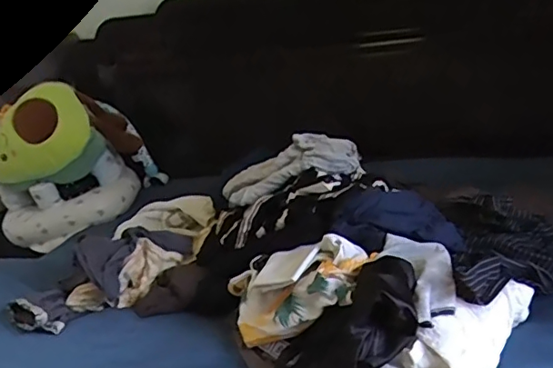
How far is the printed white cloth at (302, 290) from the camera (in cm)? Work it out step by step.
Edges: (239, 305), (377, 255)
Actual size ≈ 26.5 cm
Apparent size = √((377 - 239)² + (305 - 255)²) = 147 px
Focal length ≈ 520 px
Distance from the camera = focal length × actual size / apparent size = 520 × 26.5 / 147 = 93.7 cm
